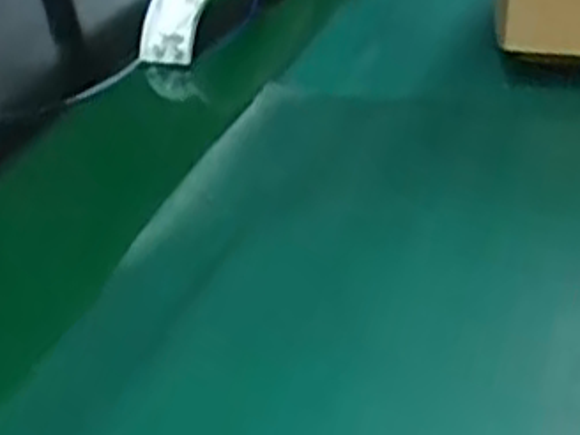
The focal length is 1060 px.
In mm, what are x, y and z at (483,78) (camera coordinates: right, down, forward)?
(111, -80, 603)

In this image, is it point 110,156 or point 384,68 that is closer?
point 384,68

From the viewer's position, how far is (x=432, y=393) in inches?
16.96

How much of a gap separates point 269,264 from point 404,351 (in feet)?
0.278

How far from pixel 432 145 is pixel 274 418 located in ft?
0.745

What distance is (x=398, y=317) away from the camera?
1.551ft

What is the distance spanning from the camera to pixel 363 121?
620 mm

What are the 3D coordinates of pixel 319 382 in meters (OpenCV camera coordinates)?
(0.012, 0.069, 0.441)

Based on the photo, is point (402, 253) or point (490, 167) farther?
point (490, 167)

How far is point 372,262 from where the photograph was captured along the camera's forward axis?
1.675 ft

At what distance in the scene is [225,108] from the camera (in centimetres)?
76.4

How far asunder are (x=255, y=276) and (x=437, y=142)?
0.164 metres

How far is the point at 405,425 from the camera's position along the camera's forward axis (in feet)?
1.371

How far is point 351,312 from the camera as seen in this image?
1.558 feet

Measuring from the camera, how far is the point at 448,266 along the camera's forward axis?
510 millimetres

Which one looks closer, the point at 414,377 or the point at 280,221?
the point at 414,377

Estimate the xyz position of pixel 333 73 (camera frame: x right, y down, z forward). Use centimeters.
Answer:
(2.8, -9.2, 67.8)

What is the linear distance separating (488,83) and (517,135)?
4.0cm

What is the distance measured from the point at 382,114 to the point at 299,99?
0.050 metres

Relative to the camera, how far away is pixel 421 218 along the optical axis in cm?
55.6

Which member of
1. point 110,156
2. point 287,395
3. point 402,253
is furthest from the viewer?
point 110,156

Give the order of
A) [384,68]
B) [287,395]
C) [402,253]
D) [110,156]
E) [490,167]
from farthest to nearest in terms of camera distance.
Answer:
1. [110,156]
2. [384,68]
3. [490,167]
4. [402,253]
5. [287,395]

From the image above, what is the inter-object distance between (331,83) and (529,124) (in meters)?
0.145
